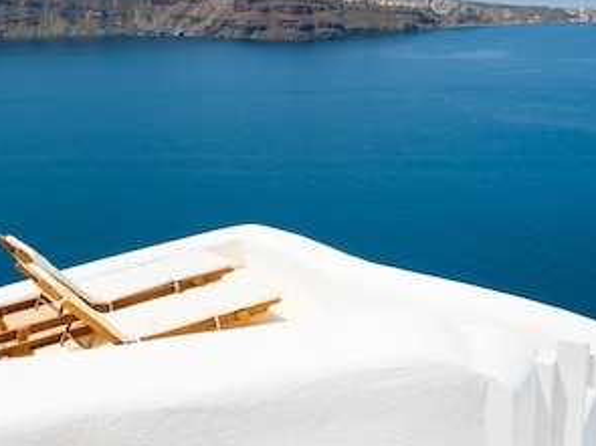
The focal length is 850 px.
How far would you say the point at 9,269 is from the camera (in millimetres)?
38507

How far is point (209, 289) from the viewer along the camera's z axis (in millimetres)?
5537

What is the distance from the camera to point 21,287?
19.0 feet

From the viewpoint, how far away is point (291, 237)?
20.2ft

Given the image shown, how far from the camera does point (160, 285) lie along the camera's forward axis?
5.56m

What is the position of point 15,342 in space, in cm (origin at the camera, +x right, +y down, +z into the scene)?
(-166, 70, 517)

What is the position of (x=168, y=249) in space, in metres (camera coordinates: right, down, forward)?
(-0.95, 0.20, 6.38)

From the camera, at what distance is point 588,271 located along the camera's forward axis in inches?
1397

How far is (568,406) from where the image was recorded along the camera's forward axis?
2888mm

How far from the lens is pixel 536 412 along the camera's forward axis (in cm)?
284

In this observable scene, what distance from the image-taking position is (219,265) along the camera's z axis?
579 centimetres
